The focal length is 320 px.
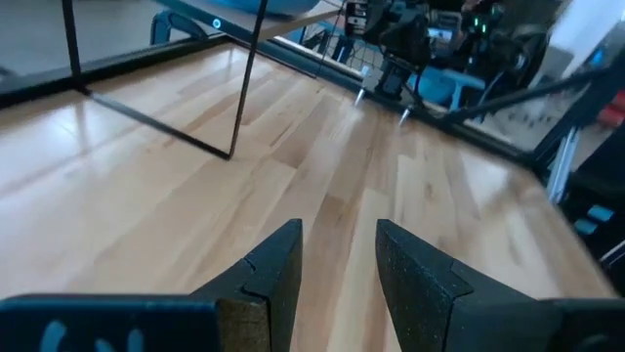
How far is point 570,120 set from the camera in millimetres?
647

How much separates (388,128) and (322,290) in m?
0.416

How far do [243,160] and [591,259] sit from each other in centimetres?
52.7

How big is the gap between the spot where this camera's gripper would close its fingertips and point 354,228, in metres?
0.241

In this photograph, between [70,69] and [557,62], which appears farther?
[557,62]

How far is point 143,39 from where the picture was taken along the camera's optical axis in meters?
2.693

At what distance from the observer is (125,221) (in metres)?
0.256

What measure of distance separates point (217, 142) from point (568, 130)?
70.6 centimetres

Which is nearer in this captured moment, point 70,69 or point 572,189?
point 70,69

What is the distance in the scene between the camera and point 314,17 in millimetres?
438

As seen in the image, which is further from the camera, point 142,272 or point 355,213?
point 355,213

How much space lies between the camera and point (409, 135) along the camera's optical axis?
24.47 inches

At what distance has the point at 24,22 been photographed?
2.222 metres

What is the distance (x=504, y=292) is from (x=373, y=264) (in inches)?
10.25

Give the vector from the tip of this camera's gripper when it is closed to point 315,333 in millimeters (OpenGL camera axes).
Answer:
(-9, -97, -126)

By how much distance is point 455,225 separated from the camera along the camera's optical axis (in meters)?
0.418

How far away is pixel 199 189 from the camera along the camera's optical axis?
312mm

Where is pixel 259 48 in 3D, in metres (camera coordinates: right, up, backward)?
(-0.124, 0.294, -0.711)

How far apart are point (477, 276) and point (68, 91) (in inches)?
17.80

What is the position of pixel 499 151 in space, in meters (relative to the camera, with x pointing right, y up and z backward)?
(0.414, 0.062, -0.702)

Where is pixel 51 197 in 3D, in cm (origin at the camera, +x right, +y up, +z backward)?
(-21.0, -1.5, -25.0)

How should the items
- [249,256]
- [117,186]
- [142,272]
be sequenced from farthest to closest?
[117,186], [142,272], [249,256]

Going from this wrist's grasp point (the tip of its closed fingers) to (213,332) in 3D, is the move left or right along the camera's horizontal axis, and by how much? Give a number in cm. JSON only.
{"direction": "left", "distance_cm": 2.2}

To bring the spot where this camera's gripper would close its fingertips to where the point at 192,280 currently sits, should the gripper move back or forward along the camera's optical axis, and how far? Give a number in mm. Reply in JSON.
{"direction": "forward", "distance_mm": 127}

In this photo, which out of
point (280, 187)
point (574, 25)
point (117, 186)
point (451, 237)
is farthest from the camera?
point (574, 25)

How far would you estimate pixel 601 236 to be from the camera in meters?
0.748
